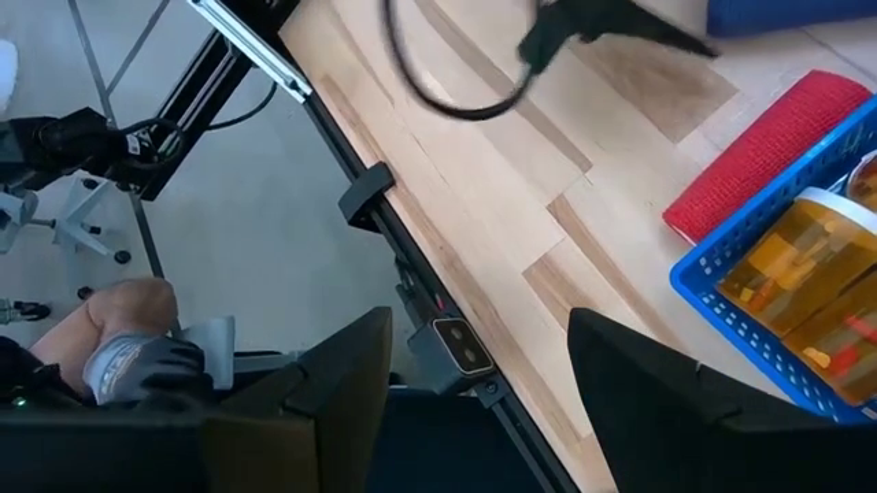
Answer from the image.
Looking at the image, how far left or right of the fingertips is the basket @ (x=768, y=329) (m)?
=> Around 0.157 m right.
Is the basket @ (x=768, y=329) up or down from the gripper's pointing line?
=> Go down.
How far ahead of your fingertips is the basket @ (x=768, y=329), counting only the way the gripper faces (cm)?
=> I'd say 10.0 cm.
